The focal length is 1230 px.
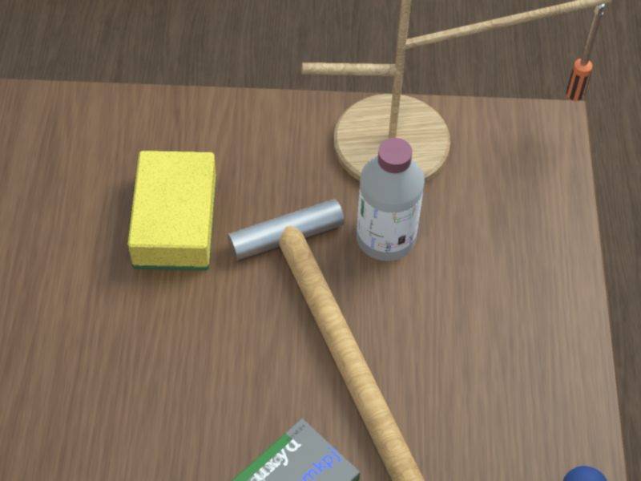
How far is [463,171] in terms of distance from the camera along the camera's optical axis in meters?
1.236

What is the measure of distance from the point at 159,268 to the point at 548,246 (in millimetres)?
375

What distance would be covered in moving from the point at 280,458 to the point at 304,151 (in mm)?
351

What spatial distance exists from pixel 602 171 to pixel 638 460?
0.603 m

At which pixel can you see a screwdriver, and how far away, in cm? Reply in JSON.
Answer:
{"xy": [583, 64], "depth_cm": 117.4}

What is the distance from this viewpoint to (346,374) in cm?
108.2

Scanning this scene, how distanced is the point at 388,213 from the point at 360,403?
0.174m

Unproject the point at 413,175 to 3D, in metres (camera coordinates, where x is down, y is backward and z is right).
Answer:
(-0.058, -1.097, 0.084)

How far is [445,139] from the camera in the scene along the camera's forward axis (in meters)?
1.241

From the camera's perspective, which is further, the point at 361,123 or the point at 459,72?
the point at 459,72

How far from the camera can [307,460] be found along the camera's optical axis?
1.026m

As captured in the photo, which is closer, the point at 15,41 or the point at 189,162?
the point at 189,162

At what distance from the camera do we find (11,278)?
115.6 cm

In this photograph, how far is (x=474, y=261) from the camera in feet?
3.854

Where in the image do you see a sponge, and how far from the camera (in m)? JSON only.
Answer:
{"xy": [172, 211], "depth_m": 1.152}

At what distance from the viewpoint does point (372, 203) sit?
1106 mm

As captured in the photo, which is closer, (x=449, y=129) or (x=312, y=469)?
(x=312, y=469)

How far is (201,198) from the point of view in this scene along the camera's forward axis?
1.161 m

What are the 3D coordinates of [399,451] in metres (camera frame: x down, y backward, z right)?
(0.178, -1.036, 0.067)
